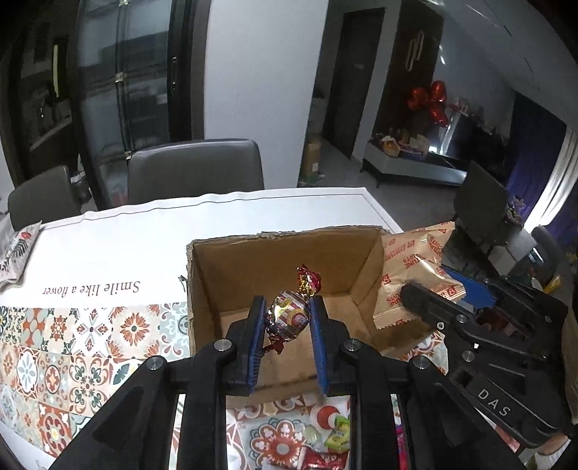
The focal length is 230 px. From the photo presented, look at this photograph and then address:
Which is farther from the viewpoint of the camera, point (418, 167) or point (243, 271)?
point (418, 167)

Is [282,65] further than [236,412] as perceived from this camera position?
Yes

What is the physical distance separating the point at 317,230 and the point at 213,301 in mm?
163

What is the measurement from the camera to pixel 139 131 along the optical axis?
103.3 centimetres

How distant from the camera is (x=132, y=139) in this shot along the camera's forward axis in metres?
1.049

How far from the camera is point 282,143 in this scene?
1287 mm

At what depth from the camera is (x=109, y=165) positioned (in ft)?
3.568

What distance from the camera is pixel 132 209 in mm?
462

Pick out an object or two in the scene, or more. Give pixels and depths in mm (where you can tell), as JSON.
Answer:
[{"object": "open cardboard box", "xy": [231, 267], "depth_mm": 244}, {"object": "snack bag", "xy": [16, 252]}, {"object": "foil-wrapped candy", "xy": [289, 312], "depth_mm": 110}]

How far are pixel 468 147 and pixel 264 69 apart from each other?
3.307 metres

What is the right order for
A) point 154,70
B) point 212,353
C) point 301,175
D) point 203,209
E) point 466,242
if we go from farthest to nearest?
1. point 466,242
2. point 301,175
3. point 154,70
4. point 203,209
5. point 212,353

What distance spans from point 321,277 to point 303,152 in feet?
4.130

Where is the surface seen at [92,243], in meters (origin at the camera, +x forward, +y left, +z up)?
(0.367, 0.437, -0.012)

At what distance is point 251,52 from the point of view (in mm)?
858

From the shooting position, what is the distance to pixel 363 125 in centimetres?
235.6

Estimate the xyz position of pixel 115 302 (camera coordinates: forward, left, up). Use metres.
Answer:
(0.289, 0.292, -0.109)

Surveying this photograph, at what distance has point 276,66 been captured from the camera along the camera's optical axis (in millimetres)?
948

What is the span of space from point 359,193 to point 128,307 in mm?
627
